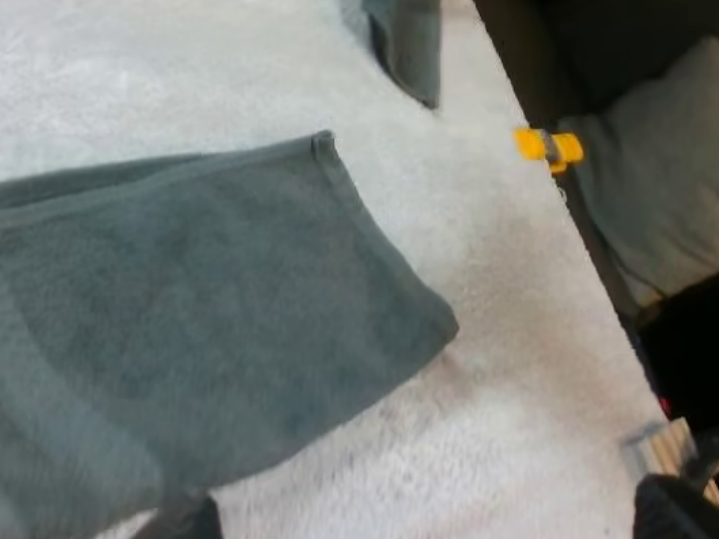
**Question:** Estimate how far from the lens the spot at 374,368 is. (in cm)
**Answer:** 33.4 centimetres.

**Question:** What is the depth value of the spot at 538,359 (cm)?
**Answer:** 43.5 centimetres.

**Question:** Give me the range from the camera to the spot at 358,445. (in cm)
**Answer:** 32.2 centimetres.

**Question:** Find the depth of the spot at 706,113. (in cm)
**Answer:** 86.5 centimetres.

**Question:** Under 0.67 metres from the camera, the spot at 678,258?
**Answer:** No.

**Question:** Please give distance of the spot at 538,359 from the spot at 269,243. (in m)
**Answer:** 0.179 metres.

